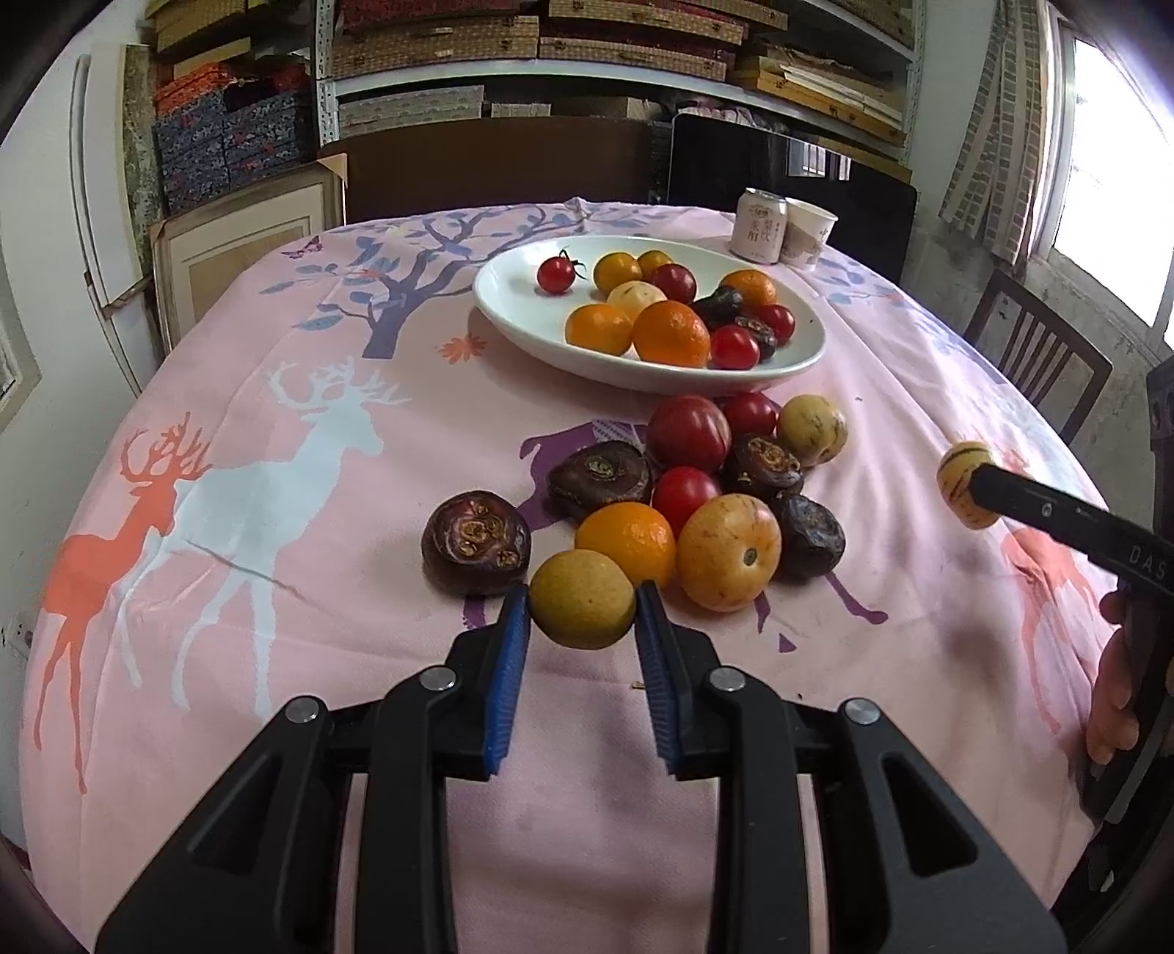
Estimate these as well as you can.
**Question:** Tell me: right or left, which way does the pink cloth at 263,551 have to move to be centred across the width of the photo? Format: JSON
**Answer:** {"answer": "right"}

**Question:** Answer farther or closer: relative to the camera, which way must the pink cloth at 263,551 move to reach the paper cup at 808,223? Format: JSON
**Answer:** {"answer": "farther"}

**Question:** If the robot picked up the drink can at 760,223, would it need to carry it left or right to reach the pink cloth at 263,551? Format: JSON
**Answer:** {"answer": "left"}

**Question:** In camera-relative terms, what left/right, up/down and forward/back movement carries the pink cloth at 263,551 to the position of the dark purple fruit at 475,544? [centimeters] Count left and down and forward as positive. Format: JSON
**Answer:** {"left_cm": -10.2, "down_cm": -0.8, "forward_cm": -0.2}

